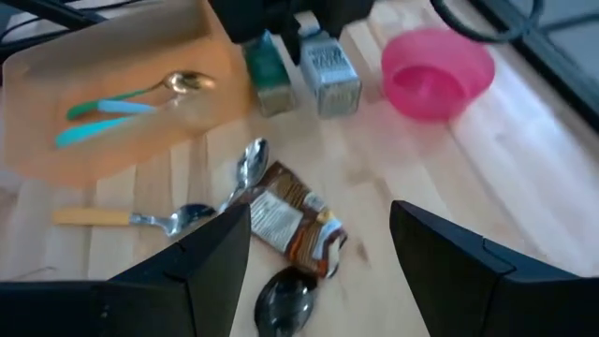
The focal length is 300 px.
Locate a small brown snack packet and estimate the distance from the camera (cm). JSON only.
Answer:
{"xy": [299, 223], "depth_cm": 27.6}

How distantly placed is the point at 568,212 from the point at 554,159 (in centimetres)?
5.9

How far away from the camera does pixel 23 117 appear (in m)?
0.403

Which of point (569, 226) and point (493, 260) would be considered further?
point (569, 226)

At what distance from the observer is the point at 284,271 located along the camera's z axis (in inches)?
10.64

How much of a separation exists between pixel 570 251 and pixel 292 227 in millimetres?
244

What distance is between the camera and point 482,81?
1.083ft

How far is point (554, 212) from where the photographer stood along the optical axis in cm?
28.1

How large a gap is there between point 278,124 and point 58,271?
10.60 inches

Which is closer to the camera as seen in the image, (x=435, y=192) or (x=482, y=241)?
(x=482, y=241)

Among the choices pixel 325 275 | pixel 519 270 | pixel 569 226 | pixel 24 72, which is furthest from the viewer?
pixel 24 72

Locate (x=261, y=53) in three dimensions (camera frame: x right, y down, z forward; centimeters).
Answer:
(-4.3, -13.5, 36.4)

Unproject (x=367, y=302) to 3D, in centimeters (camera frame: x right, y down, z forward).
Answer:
(5.9, 11.6, 25.8)

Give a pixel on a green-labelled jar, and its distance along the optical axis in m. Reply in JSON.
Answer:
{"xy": [267, 80], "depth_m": 0.342}

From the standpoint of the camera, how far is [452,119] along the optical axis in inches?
13.55

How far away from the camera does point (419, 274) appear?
88mm

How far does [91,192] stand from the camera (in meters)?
0.338

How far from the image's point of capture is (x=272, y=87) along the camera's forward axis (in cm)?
33.8

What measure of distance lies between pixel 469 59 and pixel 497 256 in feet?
1.161
